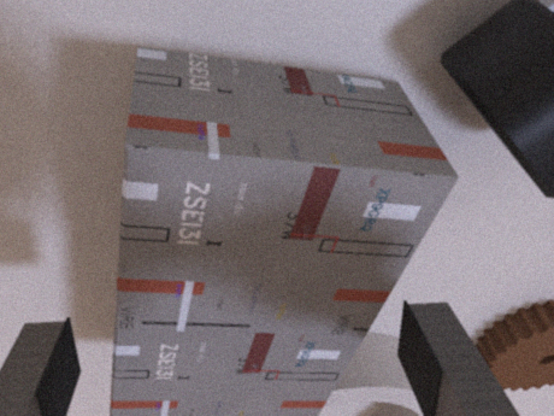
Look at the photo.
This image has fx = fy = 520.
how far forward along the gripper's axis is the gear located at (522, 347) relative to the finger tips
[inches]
~1.9 in.
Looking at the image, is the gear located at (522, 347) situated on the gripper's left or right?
Right.
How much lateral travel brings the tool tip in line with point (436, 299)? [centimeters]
Right: 7.8 cm.
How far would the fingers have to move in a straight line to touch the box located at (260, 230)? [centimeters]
~4.4 cm.
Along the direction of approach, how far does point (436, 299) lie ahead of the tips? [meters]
~0.052 m.
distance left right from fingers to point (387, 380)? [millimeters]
Right: 57 mm.
